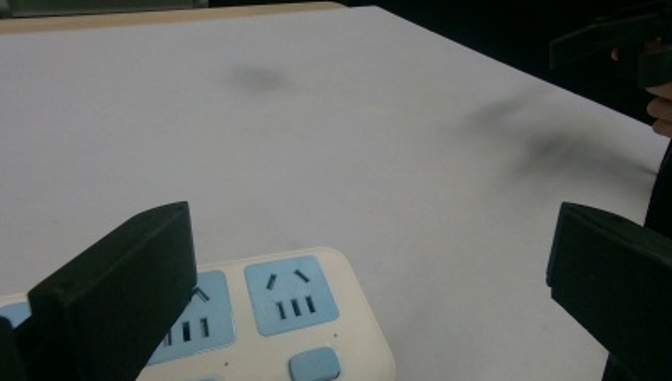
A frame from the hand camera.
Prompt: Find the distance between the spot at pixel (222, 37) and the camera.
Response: ~416 mm

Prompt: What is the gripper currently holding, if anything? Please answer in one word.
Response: Nothing

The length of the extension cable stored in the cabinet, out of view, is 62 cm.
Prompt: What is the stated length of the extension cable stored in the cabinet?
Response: 62 cm

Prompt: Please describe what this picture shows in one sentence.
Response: Two dark gripper jaws are open above a pale tabletop, with a white power strip bearing light blue sockets in the lower left and part of a person's hand at the right edge.

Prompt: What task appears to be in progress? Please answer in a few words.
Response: Possibly approaching a power strip

